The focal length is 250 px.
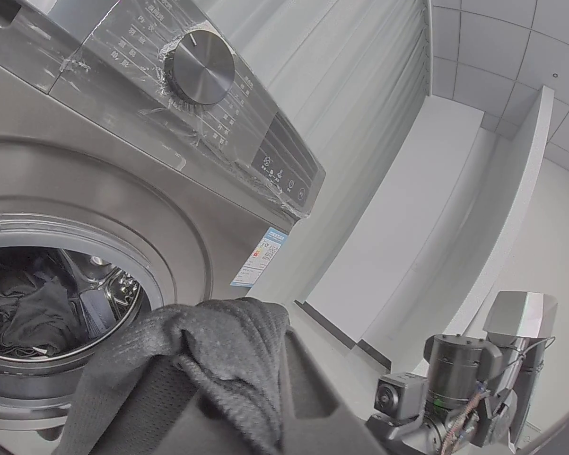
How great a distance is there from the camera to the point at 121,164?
16.4 centimetres

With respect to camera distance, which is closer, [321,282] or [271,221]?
[271,221]

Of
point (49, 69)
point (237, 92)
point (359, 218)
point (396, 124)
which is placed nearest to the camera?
point (49, 69)

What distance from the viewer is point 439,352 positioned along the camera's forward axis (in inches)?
7.88

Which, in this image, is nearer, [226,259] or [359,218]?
[226,259]

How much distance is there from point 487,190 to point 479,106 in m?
0.951

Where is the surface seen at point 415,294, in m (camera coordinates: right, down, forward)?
(1.308, 0.690, 2.291)

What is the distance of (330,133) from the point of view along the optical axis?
4.372 feet

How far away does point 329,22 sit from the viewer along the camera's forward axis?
86.7 cm

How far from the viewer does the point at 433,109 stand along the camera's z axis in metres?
2.428

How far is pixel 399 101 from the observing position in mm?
1913

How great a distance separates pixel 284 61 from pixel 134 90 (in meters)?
0.890

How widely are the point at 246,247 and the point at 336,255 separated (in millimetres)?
2322

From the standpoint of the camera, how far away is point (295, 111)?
102.7cm

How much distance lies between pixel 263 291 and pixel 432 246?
175.2 cm

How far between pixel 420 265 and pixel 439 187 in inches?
32.23

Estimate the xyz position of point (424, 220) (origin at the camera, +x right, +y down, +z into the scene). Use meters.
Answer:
(1.407, -0.042, 2.313)

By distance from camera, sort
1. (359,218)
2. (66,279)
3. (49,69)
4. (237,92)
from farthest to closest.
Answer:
(359,218), (66,279), (237,92), (49,69)

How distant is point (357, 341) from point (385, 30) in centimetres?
262.8

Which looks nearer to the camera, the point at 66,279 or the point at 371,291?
the point at 66,279

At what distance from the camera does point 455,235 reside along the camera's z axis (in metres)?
2.232

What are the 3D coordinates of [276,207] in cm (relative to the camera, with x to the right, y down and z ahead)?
(-1.1, -2.8, 34.7)

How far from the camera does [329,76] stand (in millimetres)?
1060
